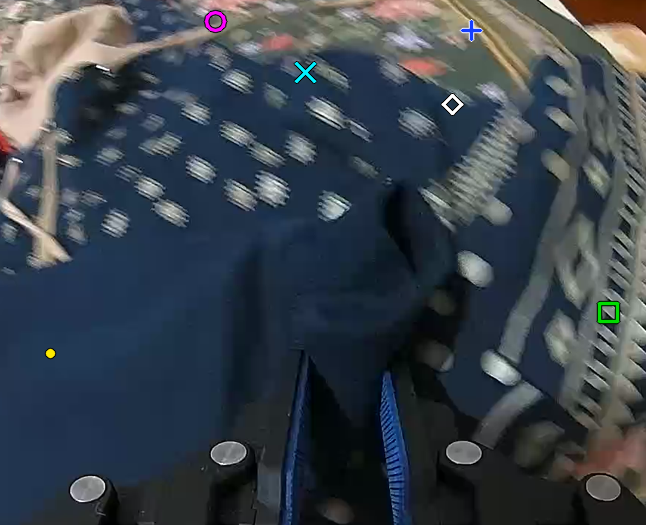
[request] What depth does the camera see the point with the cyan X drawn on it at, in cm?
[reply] 18.3 centimetres
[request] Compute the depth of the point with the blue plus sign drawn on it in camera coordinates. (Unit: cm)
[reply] 22.8 centimetres
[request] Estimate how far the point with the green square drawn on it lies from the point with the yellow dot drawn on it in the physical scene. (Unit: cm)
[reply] 21.7 centimetres
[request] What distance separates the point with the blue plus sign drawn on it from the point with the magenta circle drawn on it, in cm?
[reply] 21.6 centimetres
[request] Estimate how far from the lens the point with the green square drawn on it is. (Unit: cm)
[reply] 12.0 centimetres
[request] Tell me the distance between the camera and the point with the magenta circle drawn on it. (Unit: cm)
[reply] 33.5 centimetres
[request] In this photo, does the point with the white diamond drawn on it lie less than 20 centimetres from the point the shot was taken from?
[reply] Yes
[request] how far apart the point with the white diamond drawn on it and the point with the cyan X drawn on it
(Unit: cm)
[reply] 6.3 centimetres
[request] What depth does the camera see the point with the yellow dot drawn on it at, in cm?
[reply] 17.5 centimetres
